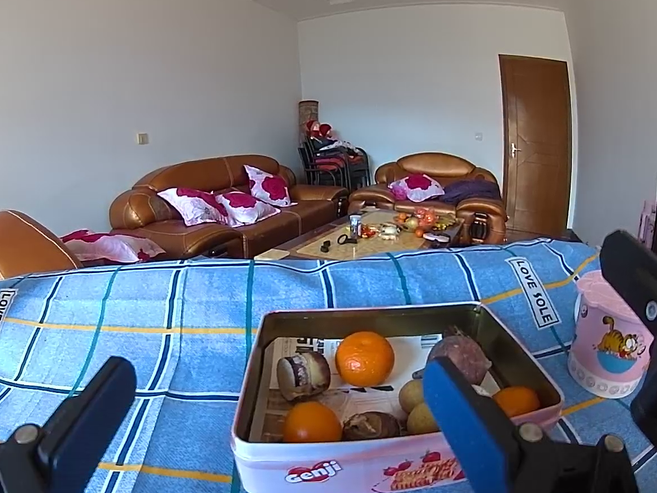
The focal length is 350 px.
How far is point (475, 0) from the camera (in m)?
2.74
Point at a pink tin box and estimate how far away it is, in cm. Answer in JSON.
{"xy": [408, 462], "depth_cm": 15.1}
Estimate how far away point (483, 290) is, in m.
0.32
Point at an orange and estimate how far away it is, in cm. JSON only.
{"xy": [365, 357], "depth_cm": 25.4}
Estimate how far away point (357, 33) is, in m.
3.73
